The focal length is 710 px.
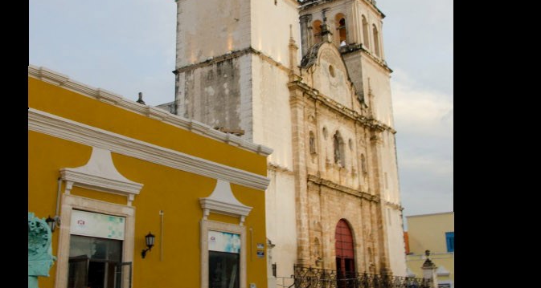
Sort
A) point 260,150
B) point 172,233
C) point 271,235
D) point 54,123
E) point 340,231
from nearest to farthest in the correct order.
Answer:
point 54,123 < point 172,233 < point 260,150 < point 271,235 < point 340,231

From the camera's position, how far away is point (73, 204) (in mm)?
11087

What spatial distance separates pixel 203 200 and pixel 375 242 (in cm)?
1659

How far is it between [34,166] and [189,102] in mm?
13935

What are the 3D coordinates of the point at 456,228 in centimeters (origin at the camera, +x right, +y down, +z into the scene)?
(36, 16, 140)

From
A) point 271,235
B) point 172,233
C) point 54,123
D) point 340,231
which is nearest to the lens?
point 54,123

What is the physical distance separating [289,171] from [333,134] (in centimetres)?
460

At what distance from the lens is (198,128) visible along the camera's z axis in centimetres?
1414

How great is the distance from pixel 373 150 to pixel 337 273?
23.3 ft

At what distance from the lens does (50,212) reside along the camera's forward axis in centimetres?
1064

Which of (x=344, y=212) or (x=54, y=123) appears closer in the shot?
(x=54, y=123)

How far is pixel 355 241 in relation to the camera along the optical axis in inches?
1090

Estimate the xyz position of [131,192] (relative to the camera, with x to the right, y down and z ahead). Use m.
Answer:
(-2.38, 0.83, 12.18)

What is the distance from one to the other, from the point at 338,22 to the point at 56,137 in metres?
23.6

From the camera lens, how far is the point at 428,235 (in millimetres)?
56845

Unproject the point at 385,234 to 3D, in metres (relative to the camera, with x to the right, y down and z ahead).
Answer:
(4.70, 3.71, 29.62)

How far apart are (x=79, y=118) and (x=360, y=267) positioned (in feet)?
59.1

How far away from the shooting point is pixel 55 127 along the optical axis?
10.9 m

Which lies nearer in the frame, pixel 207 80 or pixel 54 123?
pixel 54 123

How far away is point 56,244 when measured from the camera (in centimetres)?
1069

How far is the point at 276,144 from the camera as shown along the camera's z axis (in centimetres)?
2353

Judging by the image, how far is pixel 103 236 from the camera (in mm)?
11654

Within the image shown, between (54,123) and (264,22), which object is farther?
(264,22)
